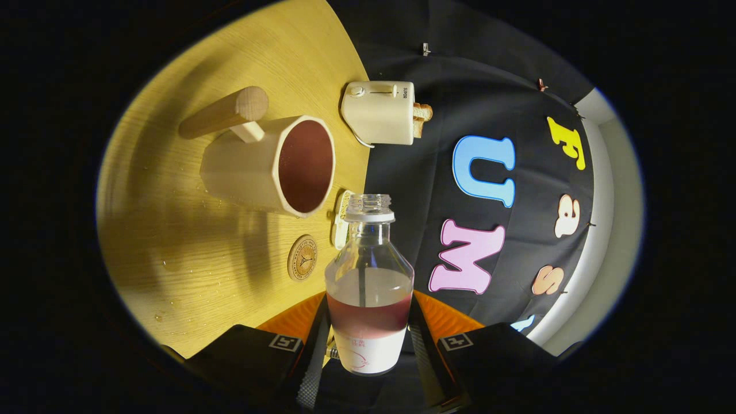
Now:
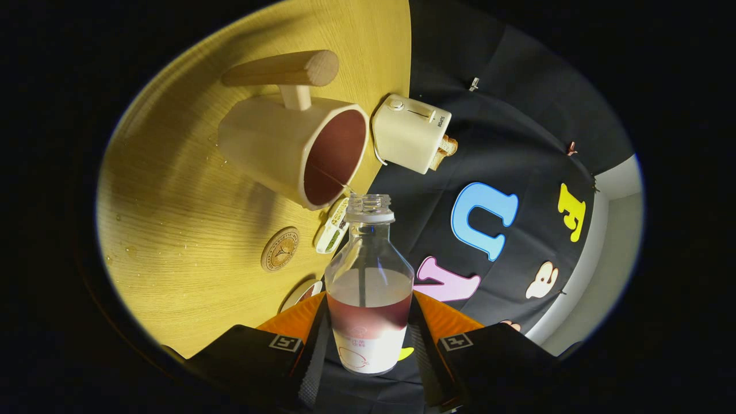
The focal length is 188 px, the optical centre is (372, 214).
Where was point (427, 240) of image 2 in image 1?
[439, 204]
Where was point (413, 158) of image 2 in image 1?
[394, 134]
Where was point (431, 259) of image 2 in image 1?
[449, 221]
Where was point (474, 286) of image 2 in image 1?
[500, 237]
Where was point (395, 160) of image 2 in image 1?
[379, 141]
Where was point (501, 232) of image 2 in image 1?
[507, 176]
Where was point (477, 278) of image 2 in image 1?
[501, 228]
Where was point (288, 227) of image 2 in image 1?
[301, 236]
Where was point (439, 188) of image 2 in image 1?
[433, 152]
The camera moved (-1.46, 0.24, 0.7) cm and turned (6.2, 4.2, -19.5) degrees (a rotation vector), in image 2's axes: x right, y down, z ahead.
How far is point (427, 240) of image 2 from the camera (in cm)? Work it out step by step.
Same point in image 1: (439, 204)
Lens distortion: small
With the camera's turn undone = (439, 204) rotated by (-6.2, -4.2, 19.5) degrees = (421, 244)
Parallax in x = 421 - 427 = -6 px, too small to triangulate
Estimated depth ~ 68.6 cm
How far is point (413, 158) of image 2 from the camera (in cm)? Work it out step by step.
Same point in image 1: (394, 134)
Lens distortion: too large to triangulate
Estimated depth ~ 43.9 cm
